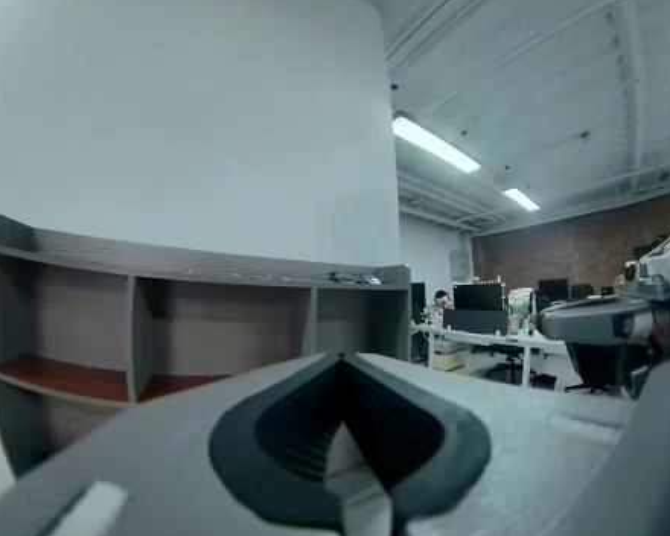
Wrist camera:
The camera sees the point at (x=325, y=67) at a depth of 62 centimeters.
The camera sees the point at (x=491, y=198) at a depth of 342 centimeters.
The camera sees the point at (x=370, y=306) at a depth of 64 centimeters.
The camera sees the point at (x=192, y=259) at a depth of 42 centimeters.
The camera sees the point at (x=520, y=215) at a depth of 398 centimeters.
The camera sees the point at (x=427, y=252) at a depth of 434 centimeters.
